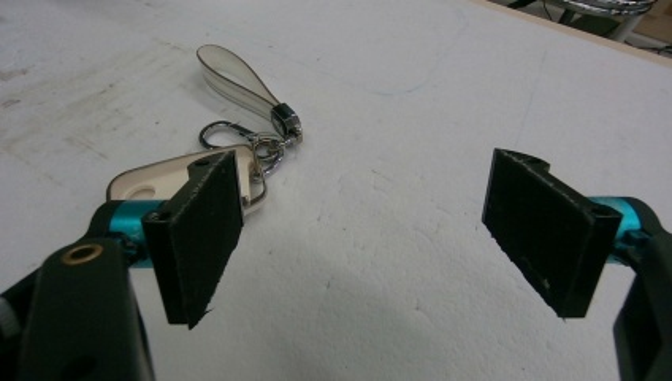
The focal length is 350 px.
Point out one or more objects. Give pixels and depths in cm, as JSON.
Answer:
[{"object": "keychain", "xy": [284, 119], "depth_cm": 18.1}]

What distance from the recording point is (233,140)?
18.8 centimetres

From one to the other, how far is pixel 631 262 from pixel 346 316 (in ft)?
0.30

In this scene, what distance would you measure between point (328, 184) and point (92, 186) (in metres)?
0.11

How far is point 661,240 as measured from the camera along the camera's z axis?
0.07 m

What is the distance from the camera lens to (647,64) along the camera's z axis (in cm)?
28.6

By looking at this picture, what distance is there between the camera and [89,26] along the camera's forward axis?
250 mm

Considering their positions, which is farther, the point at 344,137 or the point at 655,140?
the point at 655,140

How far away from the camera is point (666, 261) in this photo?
66 mm

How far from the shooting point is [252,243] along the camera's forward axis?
151mm

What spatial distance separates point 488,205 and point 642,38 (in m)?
2.13

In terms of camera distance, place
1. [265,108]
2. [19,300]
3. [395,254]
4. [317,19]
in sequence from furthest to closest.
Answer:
[317,19], [265,108], [395,254], [19,300]

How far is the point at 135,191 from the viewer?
15.2cm

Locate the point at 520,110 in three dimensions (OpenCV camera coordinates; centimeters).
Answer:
(12.5, -5.4, 23.1)

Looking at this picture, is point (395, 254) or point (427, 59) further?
point (427, 59)

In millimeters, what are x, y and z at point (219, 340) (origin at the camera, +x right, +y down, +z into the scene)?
(-42, 55, 125)

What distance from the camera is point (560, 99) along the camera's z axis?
0.799 feet

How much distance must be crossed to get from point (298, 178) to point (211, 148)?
49 mm
